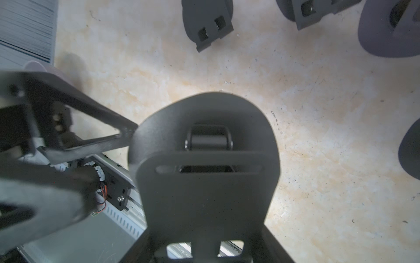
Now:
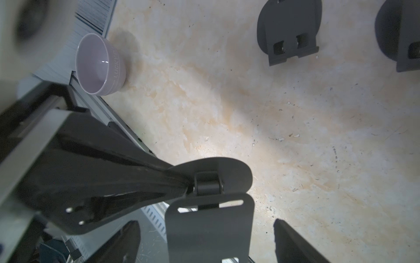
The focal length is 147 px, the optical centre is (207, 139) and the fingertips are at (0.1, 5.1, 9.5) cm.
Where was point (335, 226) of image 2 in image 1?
[293, 185]
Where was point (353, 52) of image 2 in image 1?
[264, 23]
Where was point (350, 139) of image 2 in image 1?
[283, 100]
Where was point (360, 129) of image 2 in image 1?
[289, 89]
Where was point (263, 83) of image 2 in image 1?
[201, 70]
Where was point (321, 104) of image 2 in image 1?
[251, 76]
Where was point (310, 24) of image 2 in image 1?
[222, 7]
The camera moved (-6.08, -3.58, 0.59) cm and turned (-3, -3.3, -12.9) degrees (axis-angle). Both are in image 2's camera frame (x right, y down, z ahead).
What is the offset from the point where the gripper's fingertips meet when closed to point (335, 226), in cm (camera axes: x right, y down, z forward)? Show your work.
Same point in image 1: (293, 185)
Lens distortion: small
Corrected for the turn = (293, 185) rotated by (3, 3.3, 12.9) degrees = (291, 197)
Shift in x = 291 − 335 = -44 px
Pixels from centre = 291 − 207 = 84 px
Depth = (focal length × move right − pixels from centre × move ahead) ÷ shift = (147 × (-6.08) − 84 × 0.59) ÷ (-44) = (-893.76 − 49.56) ÷ (-44) = -943.32 ÷ (-44) = 21.4 cm
Right of the camera ≈ 18.8 cm
Down from the camera ≈ 11.8 cm
Offset = (right, down, depth) − fingertips = (18.8, 11.8, 21.4) − (0.1, 5.1, 9.5) = (18.7, 6.7, 11.9) cm
Between the fingers? no
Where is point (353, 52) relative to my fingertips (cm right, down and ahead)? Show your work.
Same point in image 1: (264, 23)
Lens distortion: small
Corrected for the turn = (264, 23) rotated by (3, 3.3, 12.9) degrees = (304, 24)
Shift in x = 304 − 353 = -49 px
Pixels from centre = 304 − 207 = 97 px
Depth = (focal length × move right − pixels from centre × move ahead) ÷ shift = (147 × (-6.08) − 97 × 0.59) ÷ (-49) = (-893.76 − 57.23) ÷ (-49) = -950.99 ÷ (-49) = 19.4 cm
Right of the camera ≈ 19.3 cm
Down from the camera ≈ -10.7 cm
Offset = (right, down, depth) − fingertips = (19.3, -10.7, 19.4) − (0.1, 5.1, 9.5) = (19.2, -15.8, 9.9) cm
Between the fingers? no
